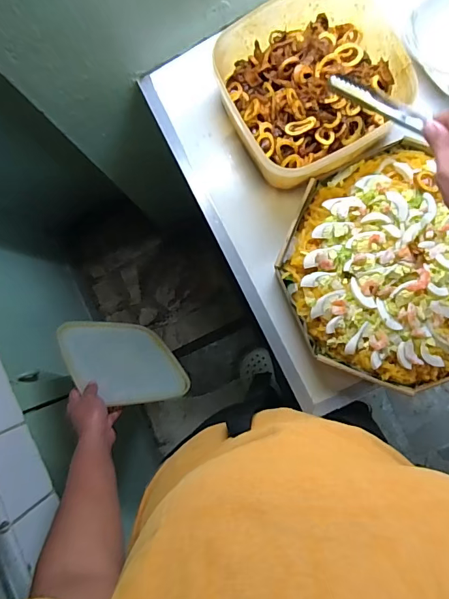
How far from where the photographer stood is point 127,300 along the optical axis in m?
1.370

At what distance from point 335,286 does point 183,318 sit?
0.849 metres

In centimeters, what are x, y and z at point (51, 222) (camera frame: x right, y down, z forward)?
(-50.6, -22.7, 122.2)

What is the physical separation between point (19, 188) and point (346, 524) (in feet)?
3.764

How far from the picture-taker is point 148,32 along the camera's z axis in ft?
1.829

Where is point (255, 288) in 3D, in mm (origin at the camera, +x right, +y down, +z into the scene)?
(44, -17, 603)

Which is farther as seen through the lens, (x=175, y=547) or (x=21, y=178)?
(x=21, y=178)

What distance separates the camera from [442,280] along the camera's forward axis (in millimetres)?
531

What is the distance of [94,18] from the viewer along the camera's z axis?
49.7 centimetres

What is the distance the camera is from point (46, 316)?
1191mm

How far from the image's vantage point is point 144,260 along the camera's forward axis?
1.340 m

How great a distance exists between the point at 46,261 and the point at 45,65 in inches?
31.11

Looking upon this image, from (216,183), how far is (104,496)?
0.435 meters

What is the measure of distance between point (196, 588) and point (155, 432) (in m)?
1.192

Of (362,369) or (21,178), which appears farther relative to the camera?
(21,178)

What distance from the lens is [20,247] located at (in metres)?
1.154

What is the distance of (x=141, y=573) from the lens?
0.231 m

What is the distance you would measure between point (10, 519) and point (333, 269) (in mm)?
530

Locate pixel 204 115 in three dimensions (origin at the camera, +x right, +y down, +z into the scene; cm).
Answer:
(-3.0, -26.8, 61.2)

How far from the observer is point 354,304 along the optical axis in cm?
54.2

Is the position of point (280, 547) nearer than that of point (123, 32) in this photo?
Yes

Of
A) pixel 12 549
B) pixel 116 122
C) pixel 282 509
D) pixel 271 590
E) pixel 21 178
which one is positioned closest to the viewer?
pixel 271 590

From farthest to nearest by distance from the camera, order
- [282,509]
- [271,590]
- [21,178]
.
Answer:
1. [21,178]
2. [282,509]
3. [271,590]
